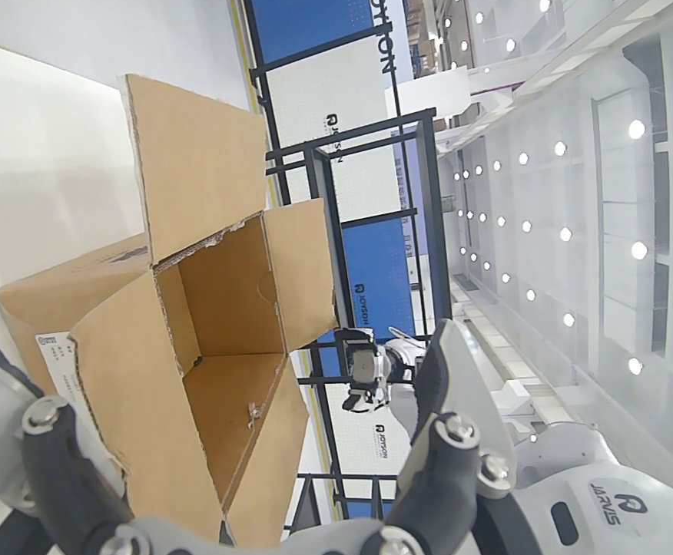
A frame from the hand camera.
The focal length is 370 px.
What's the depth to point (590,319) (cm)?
roughly 516.9 cm
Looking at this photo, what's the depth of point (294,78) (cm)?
roughly 319.4 cm
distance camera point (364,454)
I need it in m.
roughly 3.572 m
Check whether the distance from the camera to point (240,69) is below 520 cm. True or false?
true
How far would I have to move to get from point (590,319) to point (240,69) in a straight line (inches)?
roughly 197.8 in
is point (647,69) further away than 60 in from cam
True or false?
true
